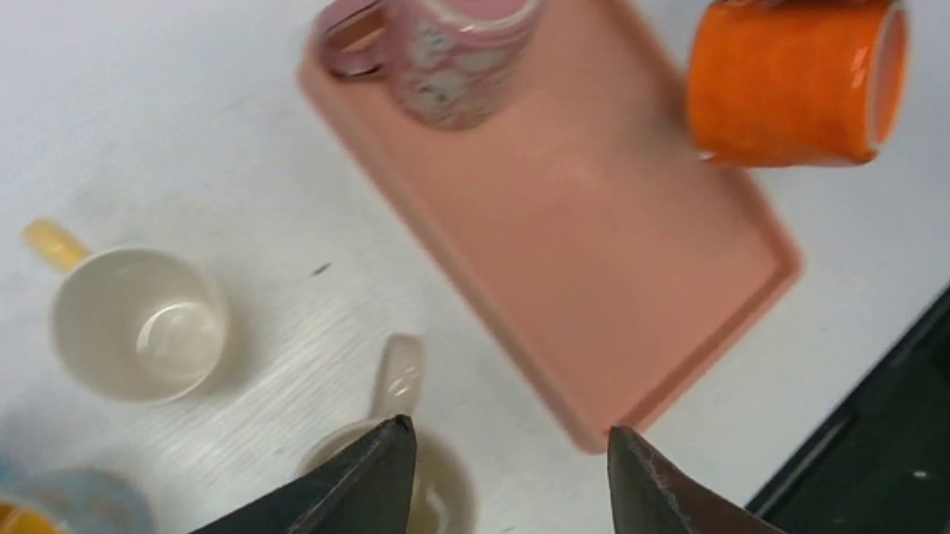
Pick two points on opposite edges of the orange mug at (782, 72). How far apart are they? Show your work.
True span: about 10.4 cm
Edges: (693, 53), (899, 98)
Span in pixels = sqrt((899 - 693)^2 + (98 - 53)^2) = 211 px
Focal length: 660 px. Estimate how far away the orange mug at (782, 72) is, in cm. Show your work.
Distance from the camera = focal length * true span / span in pixels = 660 * 10.4 / 211 = 32.5 cm
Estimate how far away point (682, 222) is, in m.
0.507
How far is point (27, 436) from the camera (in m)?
0.389
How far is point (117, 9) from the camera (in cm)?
41.6
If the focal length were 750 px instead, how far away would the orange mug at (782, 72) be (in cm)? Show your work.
Distance from the camera = focal length * true span / span in pixels = 750 * 10.4 / 211 = 37.0 cm
